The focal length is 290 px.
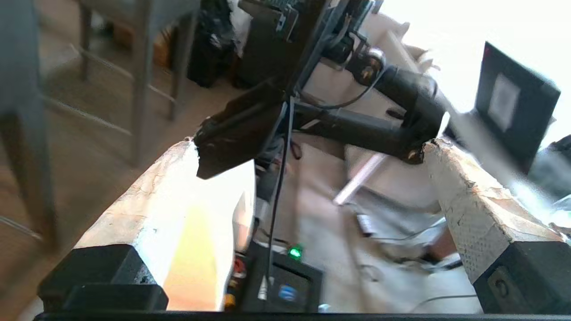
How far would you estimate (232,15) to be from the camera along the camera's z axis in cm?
158.3
